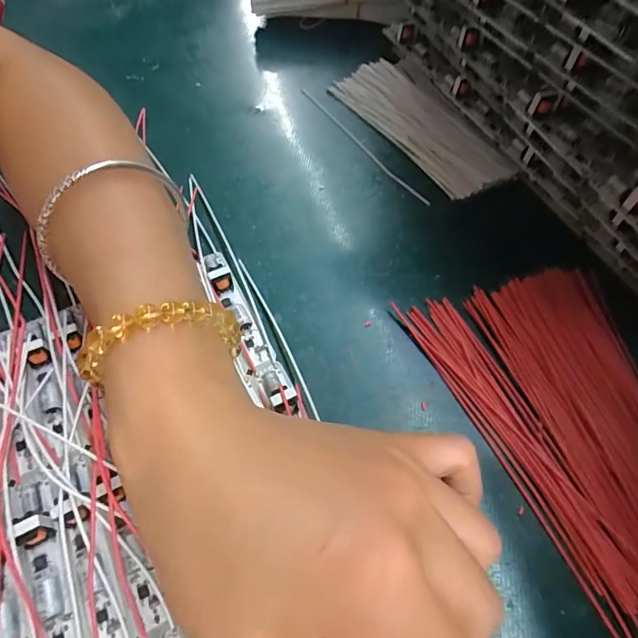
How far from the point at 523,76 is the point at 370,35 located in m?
0.148

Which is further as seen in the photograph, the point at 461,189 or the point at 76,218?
the point at 461,189

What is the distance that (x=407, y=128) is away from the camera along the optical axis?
0.287 metres

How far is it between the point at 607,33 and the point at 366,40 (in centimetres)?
20.3

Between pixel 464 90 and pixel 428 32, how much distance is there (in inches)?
2.24

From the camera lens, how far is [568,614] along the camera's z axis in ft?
0.515

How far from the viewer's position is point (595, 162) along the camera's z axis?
0.213 meters

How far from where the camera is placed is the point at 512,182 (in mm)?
260

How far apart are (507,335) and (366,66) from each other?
22.5 centimetres

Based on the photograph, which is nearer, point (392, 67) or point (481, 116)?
point (481, 116)

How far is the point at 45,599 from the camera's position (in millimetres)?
149

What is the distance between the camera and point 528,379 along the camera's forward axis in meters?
0.198

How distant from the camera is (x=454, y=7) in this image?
0.843 ft

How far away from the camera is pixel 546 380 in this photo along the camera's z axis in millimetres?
196

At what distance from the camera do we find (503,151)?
0.259 m

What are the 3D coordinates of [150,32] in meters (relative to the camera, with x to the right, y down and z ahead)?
(-0.149, -0.253, 0.376)

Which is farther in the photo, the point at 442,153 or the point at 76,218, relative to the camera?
the point at 442,153

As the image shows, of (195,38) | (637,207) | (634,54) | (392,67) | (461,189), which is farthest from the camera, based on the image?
(195,38)

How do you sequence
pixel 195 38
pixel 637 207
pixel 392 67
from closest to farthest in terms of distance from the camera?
pixel 637 207
pixel 392 67
pixel 195 38

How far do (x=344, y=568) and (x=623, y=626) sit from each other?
13.1 cm

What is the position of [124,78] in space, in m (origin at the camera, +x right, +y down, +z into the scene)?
(-0.148, -0.182, 0.323)

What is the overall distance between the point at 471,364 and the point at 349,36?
0.288 meters

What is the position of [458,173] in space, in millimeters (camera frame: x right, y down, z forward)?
(86, -89, 261)
